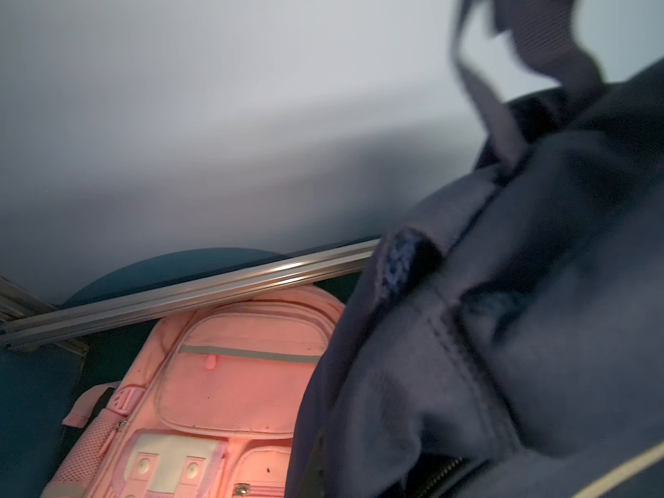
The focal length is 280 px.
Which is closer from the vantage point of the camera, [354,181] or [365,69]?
[365,69]

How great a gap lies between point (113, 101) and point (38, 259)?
0.301 meters

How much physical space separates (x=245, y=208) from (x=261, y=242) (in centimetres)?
7.7

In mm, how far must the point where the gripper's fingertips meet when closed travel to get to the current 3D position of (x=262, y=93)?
305

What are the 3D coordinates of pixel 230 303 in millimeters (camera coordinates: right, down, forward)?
(-151, 78, 427)

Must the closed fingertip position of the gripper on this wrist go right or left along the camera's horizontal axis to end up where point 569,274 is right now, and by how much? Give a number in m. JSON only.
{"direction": "right", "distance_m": 0.043}

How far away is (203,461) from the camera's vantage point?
314mm

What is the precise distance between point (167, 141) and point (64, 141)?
0.096m

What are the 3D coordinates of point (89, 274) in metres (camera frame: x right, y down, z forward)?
(-0.389, 0.040, 0.472)

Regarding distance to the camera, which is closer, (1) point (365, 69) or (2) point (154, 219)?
(1) point (365, 69)

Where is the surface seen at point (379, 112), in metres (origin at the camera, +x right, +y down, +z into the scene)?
(0.058, -0.154, 0.338)

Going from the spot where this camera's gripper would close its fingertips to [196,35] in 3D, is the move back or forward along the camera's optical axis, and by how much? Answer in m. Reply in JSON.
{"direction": "forward", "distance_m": 0.163}

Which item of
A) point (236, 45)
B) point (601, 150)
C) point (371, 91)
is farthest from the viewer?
point (371, 91)

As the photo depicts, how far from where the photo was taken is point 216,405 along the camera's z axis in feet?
1.131

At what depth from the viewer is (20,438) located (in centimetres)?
37.2

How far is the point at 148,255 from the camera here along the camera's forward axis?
0.468 meters

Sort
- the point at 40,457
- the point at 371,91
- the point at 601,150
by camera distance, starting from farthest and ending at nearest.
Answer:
the point at 40,457 > the point at 371,91 > the point at 601,150

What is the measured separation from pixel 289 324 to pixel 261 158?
0.701 feet

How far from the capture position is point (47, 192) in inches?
14.08

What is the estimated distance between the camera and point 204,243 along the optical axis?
472 millimetres

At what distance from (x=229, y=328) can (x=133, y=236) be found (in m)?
0.200

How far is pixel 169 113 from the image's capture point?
1.006 feet

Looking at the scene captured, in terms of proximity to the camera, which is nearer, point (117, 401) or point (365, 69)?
point (365, 69)

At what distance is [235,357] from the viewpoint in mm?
375

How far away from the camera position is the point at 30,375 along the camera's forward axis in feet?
1.337

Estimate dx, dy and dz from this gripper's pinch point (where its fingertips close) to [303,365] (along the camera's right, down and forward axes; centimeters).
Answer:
(-4.3, 9.1, 27.2)

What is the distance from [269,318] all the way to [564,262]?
386 millimetres
